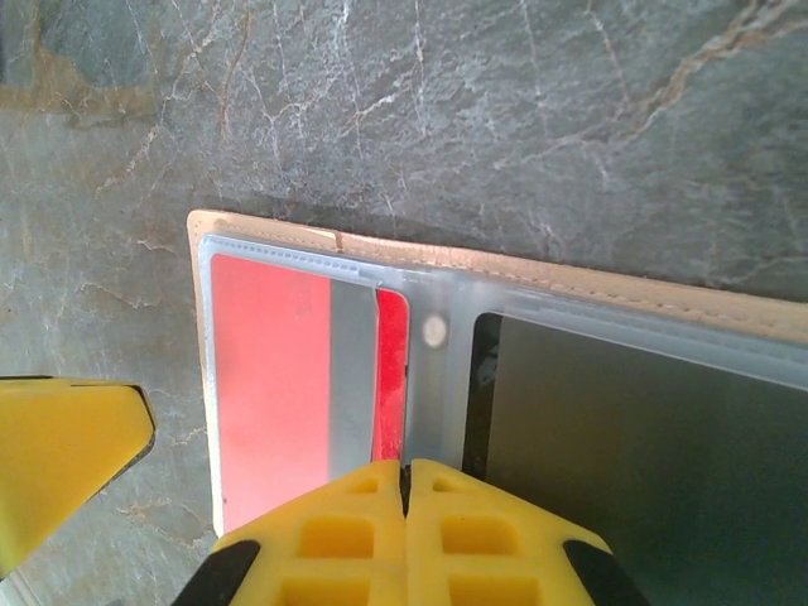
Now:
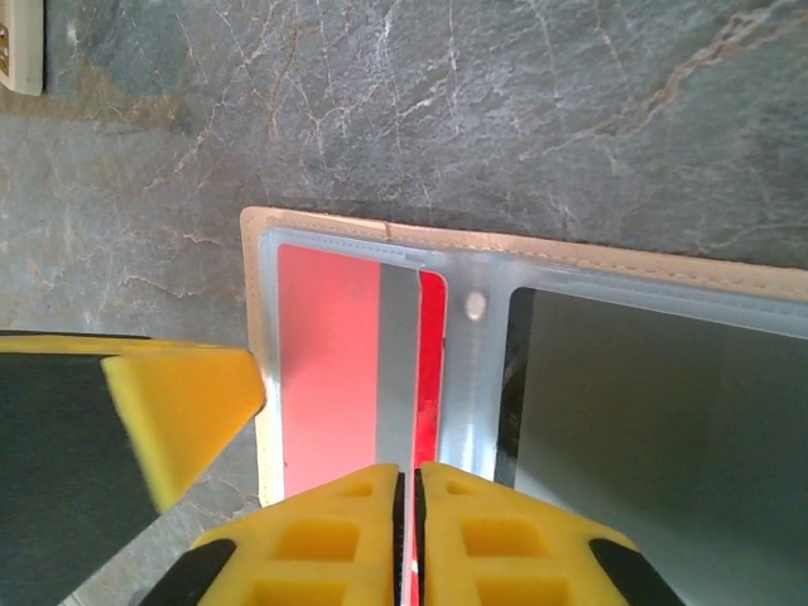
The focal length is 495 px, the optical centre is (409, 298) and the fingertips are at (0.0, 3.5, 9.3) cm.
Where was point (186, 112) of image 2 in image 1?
[136, 106]
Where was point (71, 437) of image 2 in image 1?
out of view
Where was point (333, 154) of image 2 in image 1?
[289, 157]
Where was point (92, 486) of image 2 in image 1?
out of view
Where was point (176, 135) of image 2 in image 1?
[127, 131]
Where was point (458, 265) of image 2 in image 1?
[416, 284]
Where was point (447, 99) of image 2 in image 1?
[412, 95]
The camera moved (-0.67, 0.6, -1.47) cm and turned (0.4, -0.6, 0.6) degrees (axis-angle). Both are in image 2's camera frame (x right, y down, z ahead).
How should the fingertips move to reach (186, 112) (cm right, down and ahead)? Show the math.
Match in image 1: (136, 106)
Lens distortion: small
Without the rotation = (136, 106) rotated by (-0.4, 0.6, -0.6) degrees = (141, 114)
Shift in x = 141 − 186 = -45 px
Pixels from centre = 141 − 409 = -268 px
Depth = (focal length × move right − pixels from centre × move ahead) ÷ shift = (495 × (-0.67) − (-268) × (-1.47)) ÷ (-45) = (-331.65 − 393.96) ÷ (-45) = -725.61 ÷ (-45) = 16.1 cm
Right of the camera = (x − centre x) × depth ÷ focal length = (186 − 409) × 16.1 ÷ 495 = -7.3 cm
Down from the camera = (y − centre y) × depth ÷ focal length = (112 − 298) × 16.1 ÷ 495 = -6.0 cm
Offset = (right, down, depth) − fingertips = (-7.3, -6.0, 16.1) − (0.0, 3.5, 9.3) = (-7.3, -9.5, 6.8) cm
Between the fingers? no
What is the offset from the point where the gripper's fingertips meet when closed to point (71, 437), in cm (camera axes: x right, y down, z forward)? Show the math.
Match in image 1: out of view, so can't triangulate
Depth ≈ 9.7 cm
Right of the camera = (x − centre x) × depth ÷ focal length = (71 − 409) × 9.7 ÷ 495 = -6.6 cm
Down from the camera = (y − centre y) × depth ÷ focal length = (437 − 298) × 9.7 ÷ 495 = 2.7 cm
Offset = (right, down, depth) − fingertips = (-6.6, 2.7, 9.7) − (0.0, 3.5, 9.3) = (-6.6, -0.8, 0.4) cm
Between the fingers? no
